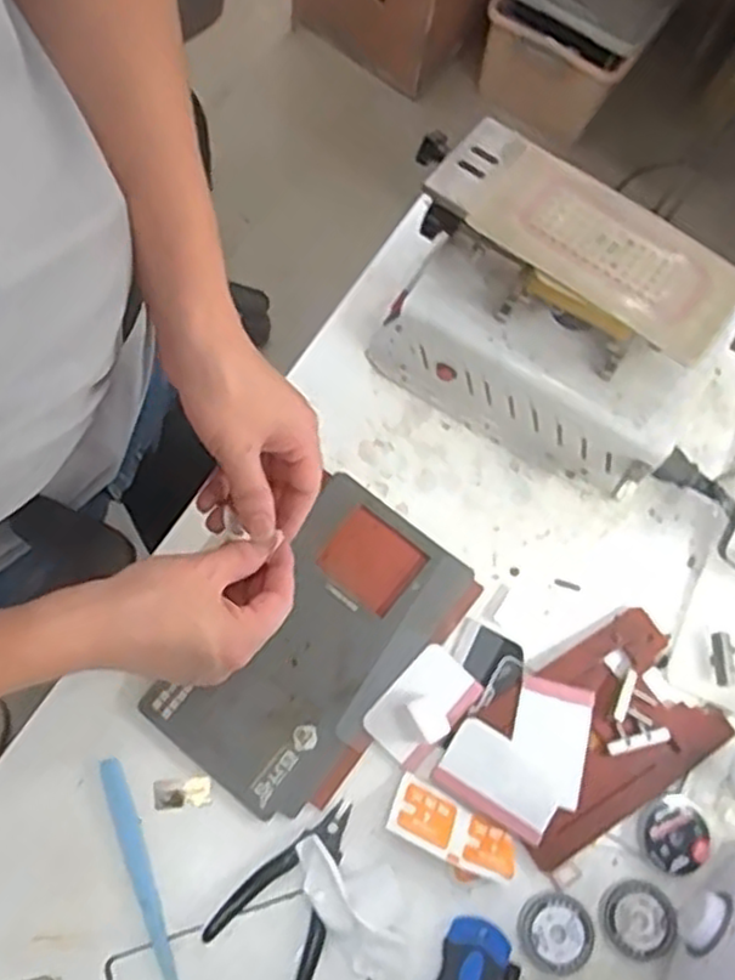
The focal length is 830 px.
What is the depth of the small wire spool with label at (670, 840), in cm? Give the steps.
Edge pixels: (675, 794), (675, 876)
Actual span ≈ 5.6 cm
Span in pixels = 876 - 794 = 82 px
Distance = focal length × actual span / span in pixels = 830 × 5.6 / 82 = 56.7 cm
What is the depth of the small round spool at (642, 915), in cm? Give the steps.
Edge pixels: (638, 879), (638, 961)
Actual span ≈ 5.4 cm
Span in pixels = 961 - 879 = 82 px
Distance = focal length × actual span / span in pixels = 830 × 5.4 / 82 = 54.7 cm
